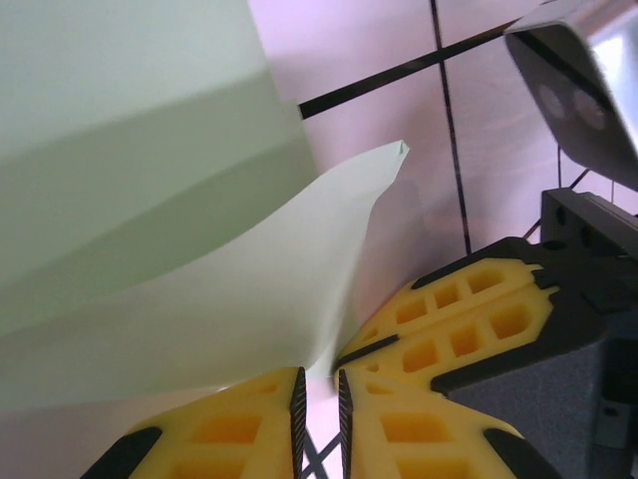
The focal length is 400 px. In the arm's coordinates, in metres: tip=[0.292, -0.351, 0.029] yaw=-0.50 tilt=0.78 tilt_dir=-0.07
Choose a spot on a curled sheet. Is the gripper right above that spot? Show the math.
Curled sheet: pixel (260, 304)
Going straight down, the gripper lands at: (276, 358)
Gap right in the picture ≈ -0.004 m
Gap up in the picture ≈ 0.016 m
Picture right, in the arm's axes = (cos(yaw), sin(yaw)) = (cos(-0.50), sin(-0.50)) = (0.878, -0.479)
Picture up, in the arm's axes = (-sin(yaw), cos(yaw)) = (0.479, 0.878)
Move = gap right * picture right + gap up * picture up = -0.004 * (0.878, -0.479) + 0.016 * (0.479, 0.878) = (0.004, 0.016) m
Target = tip + move = (0.292, -0.351) + (0.004, 0.016) = (0.296, -0.335) m
Length of the move = sqrt(0.004^2 + 0.016^2) = 0.016 m
Lined up (within 0.02 m)? 0.016 < 0.02, so yes
